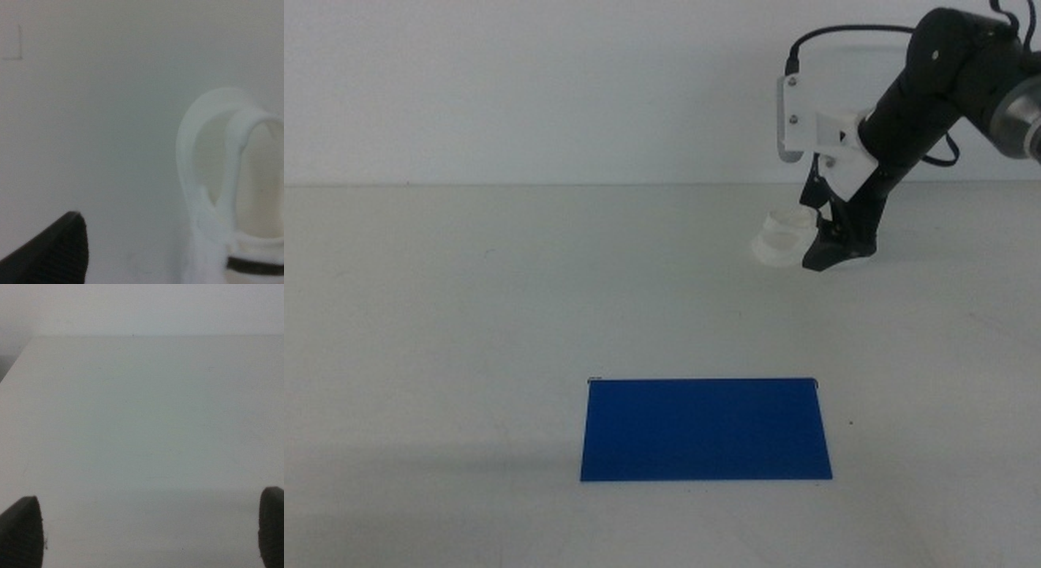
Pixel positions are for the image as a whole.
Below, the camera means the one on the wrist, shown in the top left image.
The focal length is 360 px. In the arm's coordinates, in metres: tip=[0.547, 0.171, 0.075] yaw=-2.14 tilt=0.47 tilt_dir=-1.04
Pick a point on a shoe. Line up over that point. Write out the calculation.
Shoe: pixel (244, 181)
Spot straight below the gripper: (164, 212)
Gap right in the image ≈ 0.041 m
Gap up in the image ≈ 0.016 m
Image right, in the arm's axes = (cos(yaw), sin(yaw)) = (cos(-2.14), sin(-2.14)) = (-0.539, -0.842)
Image up, in the arm's axes = (-sin(yaw), cos(yaw)) = (0.842, -0.539)
Move = gap right · image right + gap up · image up = 0.041 · (-0.539, -0.842) + 0.016 · (0.842, -0.539) = (-0.009, -0.043) m
Target = tip + move = (0.547, 0.171) + (-0.009, -0.043) = (0.538, 0.128) m
Length of the move = √((-0.009)² + (-0.043)²) = 0.044 m
Already lined up (within 0.02 m)? 0.044 ≥ 0.02, so no
